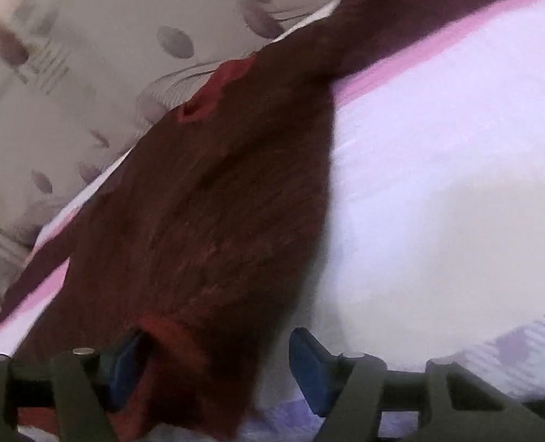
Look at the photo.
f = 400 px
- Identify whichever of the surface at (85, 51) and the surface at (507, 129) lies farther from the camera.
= surface at (85, 51)
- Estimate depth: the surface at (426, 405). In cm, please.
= 7.5
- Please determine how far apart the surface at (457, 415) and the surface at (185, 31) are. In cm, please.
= 70.2
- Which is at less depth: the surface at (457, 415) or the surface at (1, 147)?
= surface at (457, 415)
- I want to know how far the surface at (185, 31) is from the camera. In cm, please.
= 63.7
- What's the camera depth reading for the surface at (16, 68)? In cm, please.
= 65.2
